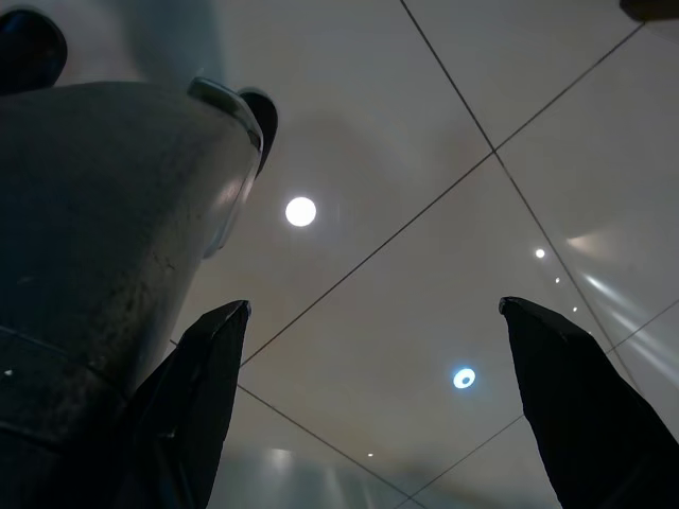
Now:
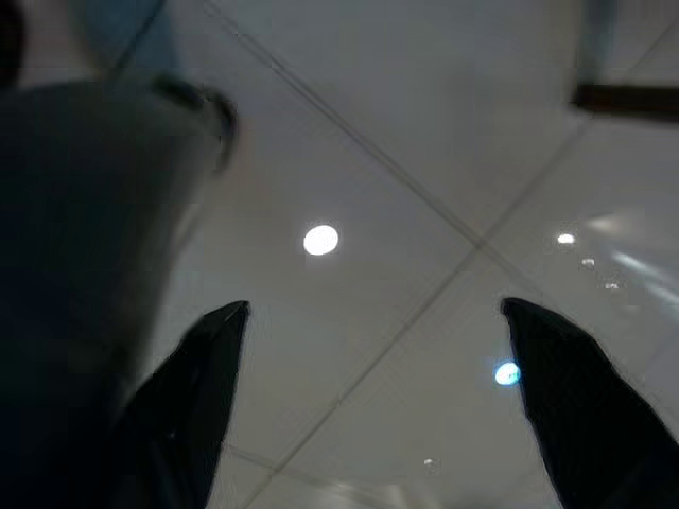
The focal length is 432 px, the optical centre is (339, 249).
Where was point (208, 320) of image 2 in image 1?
on the gripper
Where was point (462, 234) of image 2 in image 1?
[495, 152]
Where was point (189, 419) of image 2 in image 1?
on the gripper
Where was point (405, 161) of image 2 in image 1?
[454, 53]
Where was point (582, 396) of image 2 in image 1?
on the gripper
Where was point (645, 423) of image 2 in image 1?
on the gripper
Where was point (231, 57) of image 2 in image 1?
out of view
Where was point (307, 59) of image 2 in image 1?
out of view
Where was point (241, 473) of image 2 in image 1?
hidden
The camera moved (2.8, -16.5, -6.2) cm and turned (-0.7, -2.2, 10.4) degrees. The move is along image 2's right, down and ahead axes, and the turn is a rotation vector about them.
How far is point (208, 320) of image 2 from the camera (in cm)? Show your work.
Same point in image 1: it moves with the camera, so can't triangulate
Depth ≈ 9.5 cm
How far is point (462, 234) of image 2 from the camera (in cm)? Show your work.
Same point in image 1: (495, 152)
Lens distortion: small
With the camera's turn undone = (495, 152) rotated by (0.7, 2.2, -10.4) degrees = (493, 116)
Disparity in y = 116 − 234 = -118 px
Pixels from centre = 116 − 249 = -133 px
Depth = (focal length × move down − pixels from centre × move ahead) / disparity = (432 × (-16.5) − (-133) × (-6.2)) / (-118) = (-7128 − 824.6) / (-118) = -7952.6 / (-118) = 67.4 cm
